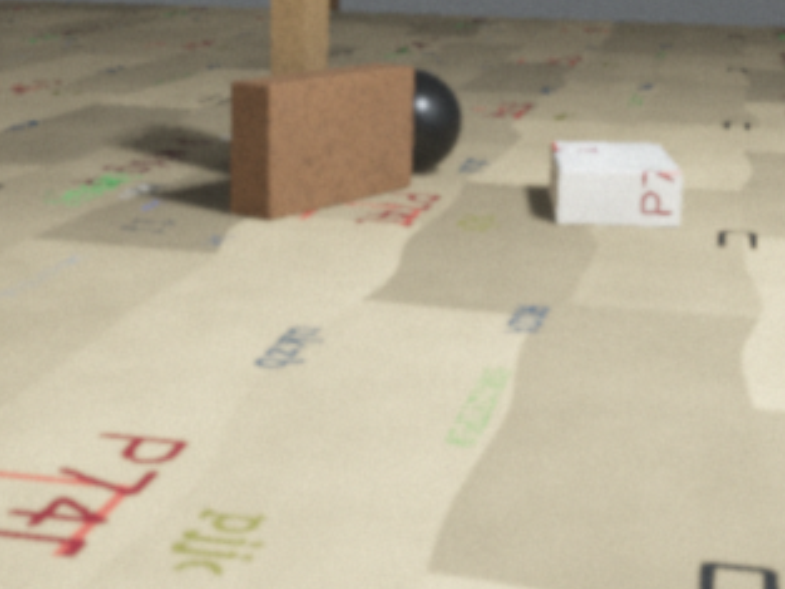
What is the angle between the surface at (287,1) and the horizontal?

90°

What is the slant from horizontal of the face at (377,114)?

90°

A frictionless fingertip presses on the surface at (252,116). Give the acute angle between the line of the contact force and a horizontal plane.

0°

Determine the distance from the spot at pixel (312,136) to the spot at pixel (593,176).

99 millimeters

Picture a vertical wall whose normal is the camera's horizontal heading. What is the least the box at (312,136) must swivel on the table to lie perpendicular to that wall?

35°

